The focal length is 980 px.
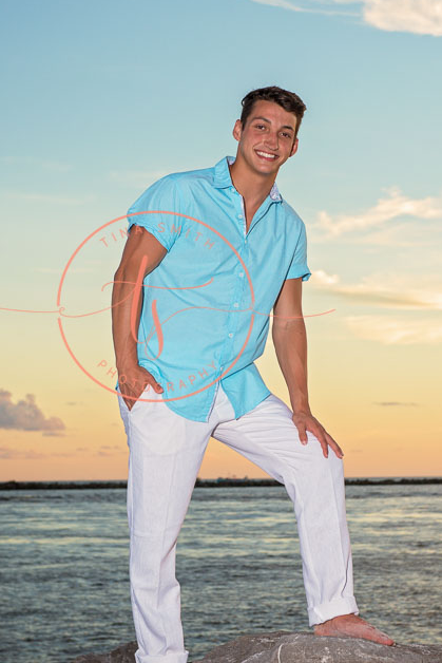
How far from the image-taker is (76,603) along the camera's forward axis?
1714 cm

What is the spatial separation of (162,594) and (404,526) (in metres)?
32.4

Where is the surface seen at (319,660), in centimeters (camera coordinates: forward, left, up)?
(441, -44, -147)

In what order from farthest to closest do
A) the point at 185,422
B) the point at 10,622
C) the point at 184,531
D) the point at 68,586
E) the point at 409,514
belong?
1. the point at 409,514
2. the point at 184,531
3. the point at 68,586
4. the point at 10,622
5. the point at 185,422

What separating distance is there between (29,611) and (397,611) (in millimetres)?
6099

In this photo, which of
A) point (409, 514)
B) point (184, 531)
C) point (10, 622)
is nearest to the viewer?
point (10, 622)

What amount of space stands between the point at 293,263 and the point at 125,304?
102 cm

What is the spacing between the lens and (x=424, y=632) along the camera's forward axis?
44.1 feet

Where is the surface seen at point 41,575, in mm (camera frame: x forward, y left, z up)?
(21443, 3858, -5261)

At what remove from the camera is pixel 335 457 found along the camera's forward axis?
15.8 ft

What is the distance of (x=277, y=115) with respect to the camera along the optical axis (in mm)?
4683

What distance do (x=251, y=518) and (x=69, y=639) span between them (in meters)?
29.1

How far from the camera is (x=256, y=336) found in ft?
15.9

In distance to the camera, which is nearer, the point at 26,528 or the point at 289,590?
the point at 289,590

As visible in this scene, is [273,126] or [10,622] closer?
[273,126]

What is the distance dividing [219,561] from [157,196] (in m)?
19.3

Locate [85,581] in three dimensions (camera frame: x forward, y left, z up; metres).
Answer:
(20.15, 2.73, -5.06)

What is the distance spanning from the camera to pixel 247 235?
4808mm

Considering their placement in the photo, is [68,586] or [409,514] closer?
[68,586]

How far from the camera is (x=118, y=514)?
1862 inches

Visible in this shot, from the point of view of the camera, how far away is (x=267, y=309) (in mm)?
4927

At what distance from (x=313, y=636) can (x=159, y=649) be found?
0.72 meters

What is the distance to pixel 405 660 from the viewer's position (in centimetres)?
450
